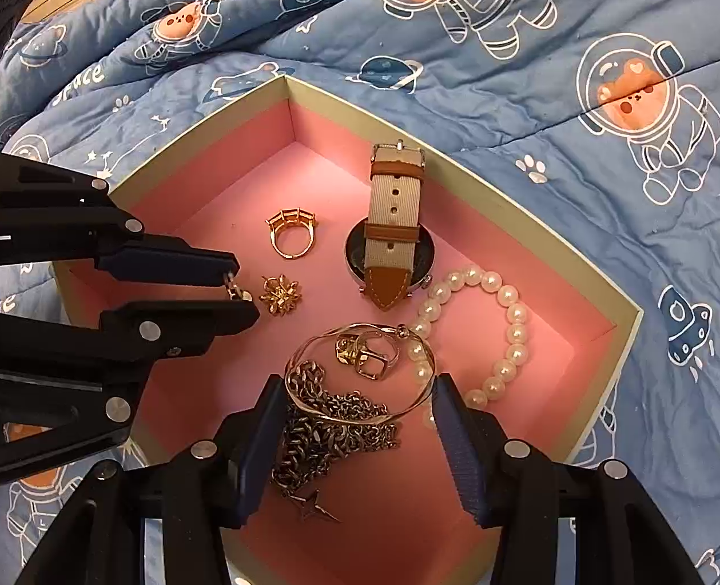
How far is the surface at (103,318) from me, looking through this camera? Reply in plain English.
Along the camera's viewing axis, the surface at (103,318) is 85 mm out.

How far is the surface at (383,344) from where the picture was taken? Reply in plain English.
From where the picture was taken, the surface at (383,344) is about 144 mm away.

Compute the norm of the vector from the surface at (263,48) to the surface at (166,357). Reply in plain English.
The actual distance between the surface at (263,48) and the surface at (166,357) is close to 264 mm.

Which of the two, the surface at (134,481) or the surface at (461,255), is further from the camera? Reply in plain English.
Between the surface at (134,481) and the surface at (461,255), the object deeper in the scene is the surface at (461,255).

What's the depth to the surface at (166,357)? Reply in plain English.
The camera depth at the surface at (166,357) is 99 mm.

